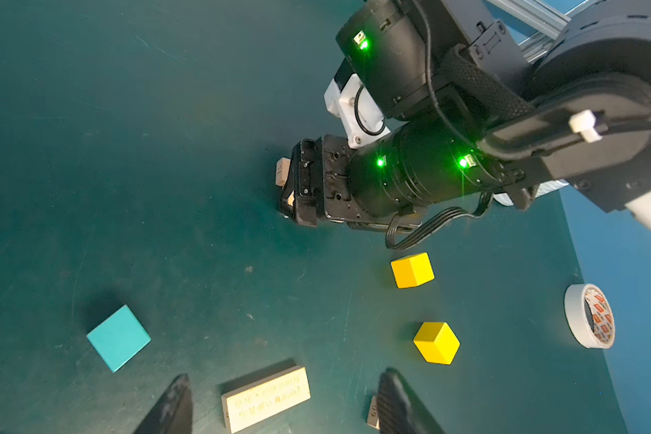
Q1. So how far away from us is the teal cube in this picture (inches)? Leave out the unit.
A1. 9.3

Q2. Compute the lateral displacement of the teal cube from the center of the fingertips. Answer in inches. Leave out the unit. Use signs: + is right.
A2. -4.4

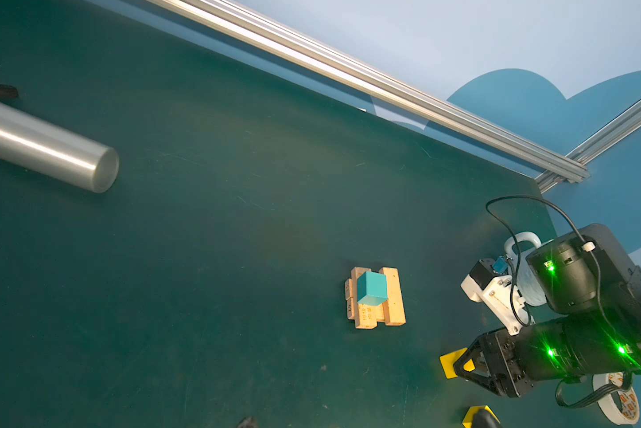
Q3. So how far away from us is the teal cube in this picture (inches)? Leave out the unit.
A3. 14.3

Q4. Compute the lateral displacement of the teal cube from the center of the fingertips. Answer in inches. Leave out the unit. Use signs: + is right.
A4. 0.5

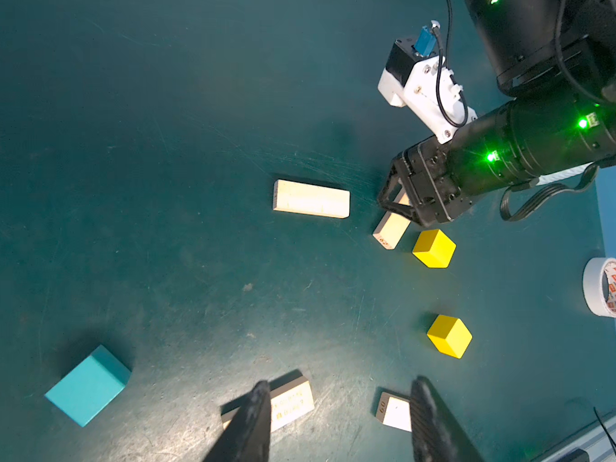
Q5. So how far away from us is the teal cube in this picture (inches)? Leave out the unit.
A5. 7.7

Q6. Compute the lateral displacement of the teal cube from the center of the fingertips. Answer in inches. Leave out the unit. Positive means right.
A6. -6.2

